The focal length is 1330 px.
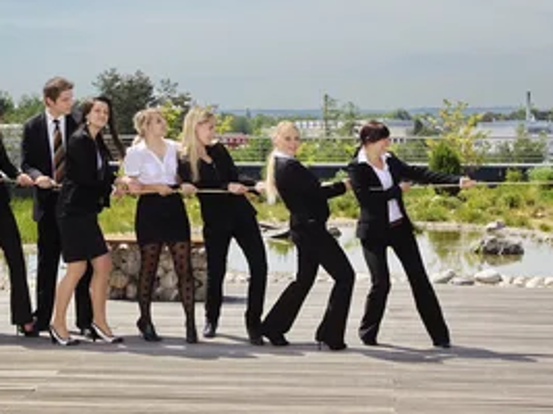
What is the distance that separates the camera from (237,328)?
30.3 feet

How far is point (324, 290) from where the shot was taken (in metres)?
11.7

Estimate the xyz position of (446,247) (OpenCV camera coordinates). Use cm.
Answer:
(259, 61, 2047)

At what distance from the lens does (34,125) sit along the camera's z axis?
8.46 m

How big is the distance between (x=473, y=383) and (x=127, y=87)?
94.5 feet

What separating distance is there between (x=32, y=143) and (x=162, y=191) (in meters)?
0.92

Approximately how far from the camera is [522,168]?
98.2 feet

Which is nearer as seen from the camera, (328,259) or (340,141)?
(328,259)

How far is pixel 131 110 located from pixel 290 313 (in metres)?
26.6

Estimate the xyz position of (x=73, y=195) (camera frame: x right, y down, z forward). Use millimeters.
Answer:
(-1241, -69, 8130)

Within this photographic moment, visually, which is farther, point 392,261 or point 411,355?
point 392,261

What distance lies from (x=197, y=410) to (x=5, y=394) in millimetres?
1072

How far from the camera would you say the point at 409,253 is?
8.15 metres

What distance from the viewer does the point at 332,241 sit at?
8.10m

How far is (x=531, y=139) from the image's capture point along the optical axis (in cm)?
3122

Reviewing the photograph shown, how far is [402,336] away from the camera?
883 centimetres

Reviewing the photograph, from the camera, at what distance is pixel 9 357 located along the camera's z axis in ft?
25.8

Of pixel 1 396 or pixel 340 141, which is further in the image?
pixel 340 141

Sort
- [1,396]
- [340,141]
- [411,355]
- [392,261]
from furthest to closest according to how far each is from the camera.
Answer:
[340,141], [392,261], [411,355], [1,396]

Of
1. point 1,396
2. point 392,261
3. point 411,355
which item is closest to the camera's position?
point 1,396

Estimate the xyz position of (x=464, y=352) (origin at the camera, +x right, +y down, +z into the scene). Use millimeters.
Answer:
(1138, 880, 8157)

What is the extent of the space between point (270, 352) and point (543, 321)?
2.49m

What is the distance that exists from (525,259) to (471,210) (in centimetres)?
646
